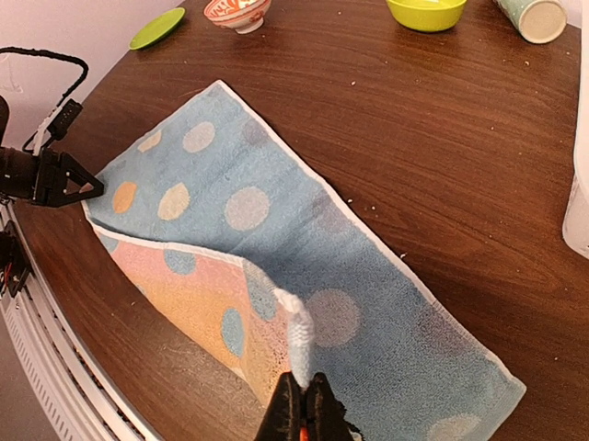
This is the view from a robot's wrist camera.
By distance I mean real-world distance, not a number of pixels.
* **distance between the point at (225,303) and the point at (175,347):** 0.070 m
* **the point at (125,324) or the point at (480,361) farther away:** The point at (125,324)
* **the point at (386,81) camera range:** 0.316 m
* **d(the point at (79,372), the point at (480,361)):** 0.397 m
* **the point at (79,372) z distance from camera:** 0.265 m
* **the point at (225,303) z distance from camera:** 0.247 m
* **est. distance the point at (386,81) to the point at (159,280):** 0.319 m
